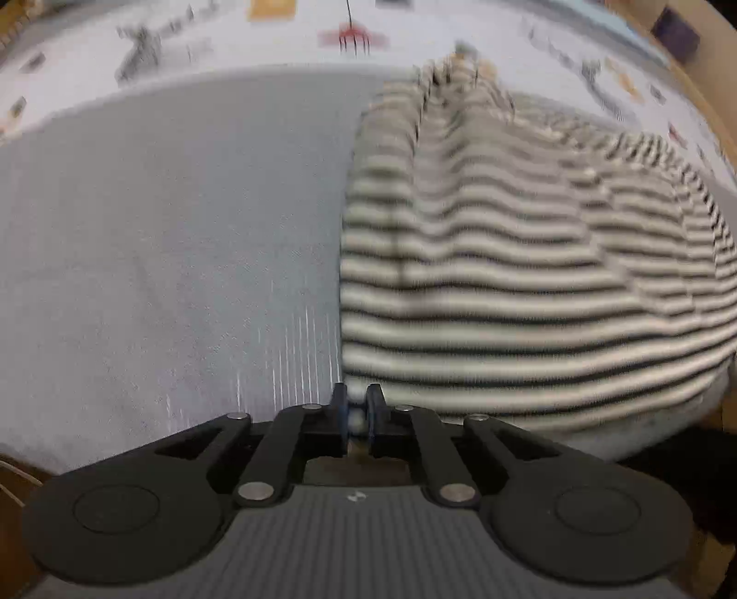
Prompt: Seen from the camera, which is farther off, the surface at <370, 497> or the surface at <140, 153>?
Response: The surface at <140, 153>.

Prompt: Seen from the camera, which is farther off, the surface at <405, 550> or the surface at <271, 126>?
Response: The surface at <271, 126>.

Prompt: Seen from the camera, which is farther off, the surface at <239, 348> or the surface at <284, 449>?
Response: The surface at <239, 348>.

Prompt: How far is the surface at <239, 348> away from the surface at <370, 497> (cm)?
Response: About 16.6 centimeters.

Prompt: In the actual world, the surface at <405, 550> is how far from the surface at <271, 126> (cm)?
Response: About 29.4 centimeters.

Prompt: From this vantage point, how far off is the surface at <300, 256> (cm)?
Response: About 22.8 centimeters.

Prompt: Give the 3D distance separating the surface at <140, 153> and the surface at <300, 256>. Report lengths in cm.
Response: About 18.1 centimeters.

